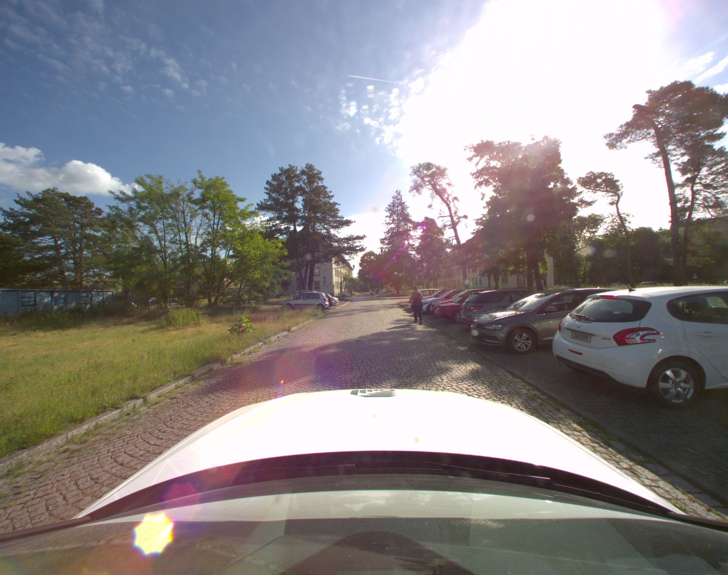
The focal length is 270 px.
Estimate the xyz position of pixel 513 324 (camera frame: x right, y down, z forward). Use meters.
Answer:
(3.34, 0.89, 6.32)

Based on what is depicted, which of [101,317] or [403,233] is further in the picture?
[403,233]

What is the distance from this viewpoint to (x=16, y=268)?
3808cm

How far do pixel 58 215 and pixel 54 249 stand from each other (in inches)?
204

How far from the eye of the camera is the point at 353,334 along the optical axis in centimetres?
936

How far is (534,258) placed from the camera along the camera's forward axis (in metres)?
22.0

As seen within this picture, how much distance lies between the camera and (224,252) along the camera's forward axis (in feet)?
69.0

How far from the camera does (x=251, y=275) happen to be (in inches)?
828

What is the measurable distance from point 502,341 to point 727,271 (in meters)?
121

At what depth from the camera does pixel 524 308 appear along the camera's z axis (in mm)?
6720

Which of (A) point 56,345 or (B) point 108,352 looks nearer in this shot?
(B) point 108,352

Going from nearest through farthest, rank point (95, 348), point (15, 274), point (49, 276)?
1. point (95, 348)
2. point (15, 274)
3. point (49, 276)

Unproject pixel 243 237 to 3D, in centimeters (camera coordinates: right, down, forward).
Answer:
(-938, -353, 2027)

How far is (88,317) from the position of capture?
15.4 meters

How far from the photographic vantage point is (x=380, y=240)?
2654 inches

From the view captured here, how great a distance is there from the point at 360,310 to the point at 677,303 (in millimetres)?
18052

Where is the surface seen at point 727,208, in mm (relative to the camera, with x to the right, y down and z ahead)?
(49941, -10613, 37931)

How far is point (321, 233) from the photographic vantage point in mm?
48976

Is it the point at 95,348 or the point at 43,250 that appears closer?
the point at 95,348

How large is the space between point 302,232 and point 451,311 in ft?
127

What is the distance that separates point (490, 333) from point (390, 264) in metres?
58.5

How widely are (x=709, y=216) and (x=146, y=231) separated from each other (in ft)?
237

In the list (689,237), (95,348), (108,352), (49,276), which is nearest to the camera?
(108,352)
